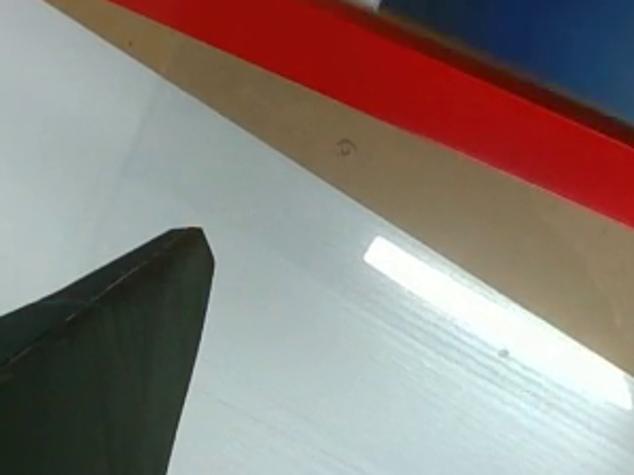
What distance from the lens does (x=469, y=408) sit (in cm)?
26.5

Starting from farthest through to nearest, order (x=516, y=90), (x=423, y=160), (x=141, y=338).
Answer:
(x=423, y=160) > (x=516, y=90) > (x=141, y=338)

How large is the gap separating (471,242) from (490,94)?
0.06 m

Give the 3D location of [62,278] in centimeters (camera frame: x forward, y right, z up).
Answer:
(28.5, -8.1, -1.3)

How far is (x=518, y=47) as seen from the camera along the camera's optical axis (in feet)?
0.70

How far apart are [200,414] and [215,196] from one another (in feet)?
0.26

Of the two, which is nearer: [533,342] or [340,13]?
[340,13]

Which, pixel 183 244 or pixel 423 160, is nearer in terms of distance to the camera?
pixel 183 244

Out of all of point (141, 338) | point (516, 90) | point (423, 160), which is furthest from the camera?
point (423, 160)

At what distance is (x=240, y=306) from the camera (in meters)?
0.27

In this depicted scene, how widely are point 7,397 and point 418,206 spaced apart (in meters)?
0.16

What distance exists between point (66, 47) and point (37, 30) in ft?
0.03

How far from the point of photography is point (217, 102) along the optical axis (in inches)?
9.63

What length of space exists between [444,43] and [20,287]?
0.16m

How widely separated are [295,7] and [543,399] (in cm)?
14.1

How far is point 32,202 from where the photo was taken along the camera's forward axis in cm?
27.6

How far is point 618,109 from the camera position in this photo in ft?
0.70

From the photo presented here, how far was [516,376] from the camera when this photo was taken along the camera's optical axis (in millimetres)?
256

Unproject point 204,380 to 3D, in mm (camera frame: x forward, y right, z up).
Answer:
(286, -36, -46)

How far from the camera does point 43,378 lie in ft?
0.32

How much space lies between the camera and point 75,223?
0.901 feet

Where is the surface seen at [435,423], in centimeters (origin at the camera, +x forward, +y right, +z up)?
(27.0, 3.9, -5.9)

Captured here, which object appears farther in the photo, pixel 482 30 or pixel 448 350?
pixel 448 350
